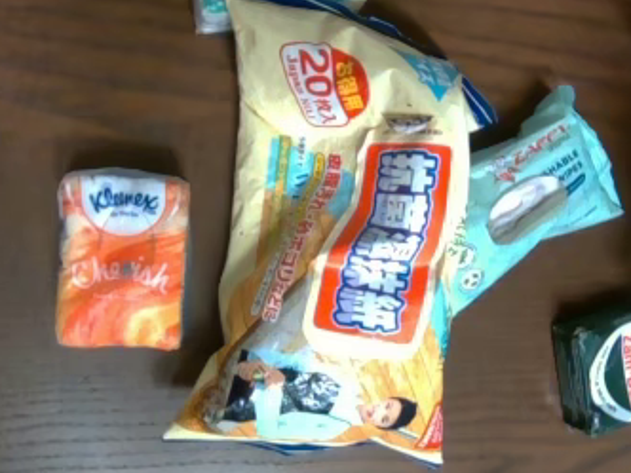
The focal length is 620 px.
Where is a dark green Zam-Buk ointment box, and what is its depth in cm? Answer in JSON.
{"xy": [616, 344], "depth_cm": 31.9}
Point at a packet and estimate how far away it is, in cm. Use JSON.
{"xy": [122, 204], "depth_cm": 25.2}
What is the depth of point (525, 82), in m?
0.332
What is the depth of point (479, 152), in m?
0.297
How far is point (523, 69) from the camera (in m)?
0.331
